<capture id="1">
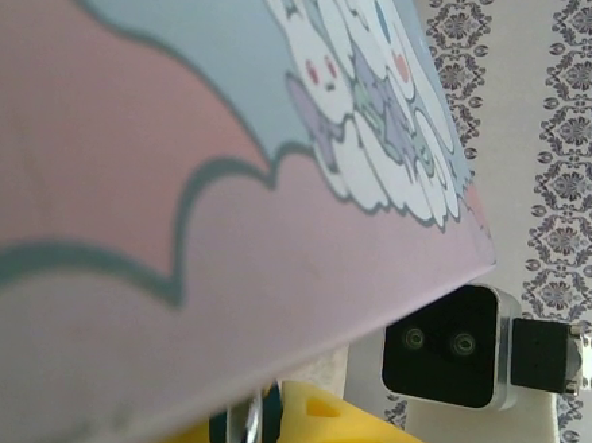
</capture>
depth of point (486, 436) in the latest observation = 18.8 centimetres
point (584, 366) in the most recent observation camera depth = 18.8 centimetres
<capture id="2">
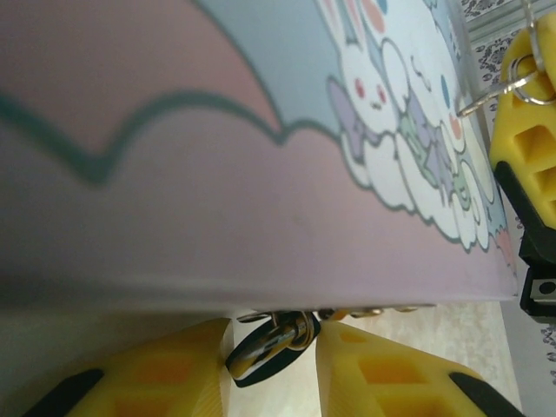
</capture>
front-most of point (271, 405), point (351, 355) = point (351, 355)
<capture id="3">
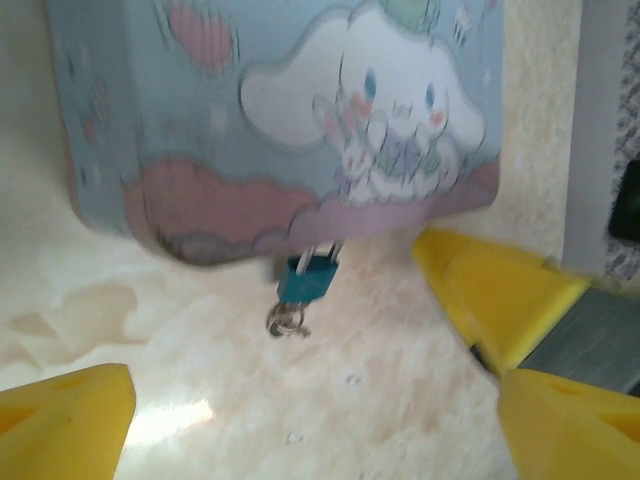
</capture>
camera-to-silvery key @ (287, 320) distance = 20.4 centimetres
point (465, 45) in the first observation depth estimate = 64.2 centimetres
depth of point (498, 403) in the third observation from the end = 18.0 centimetres
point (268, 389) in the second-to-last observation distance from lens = 11.8 centimetres
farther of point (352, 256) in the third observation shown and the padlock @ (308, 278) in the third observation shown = point (352, 256) in the third observation shown
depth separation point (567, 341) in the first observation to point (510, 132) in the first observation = 44.5 centimetres
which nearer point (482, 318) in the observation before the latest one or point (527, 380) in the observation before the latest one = point (482, 318) in the observation before the latest one
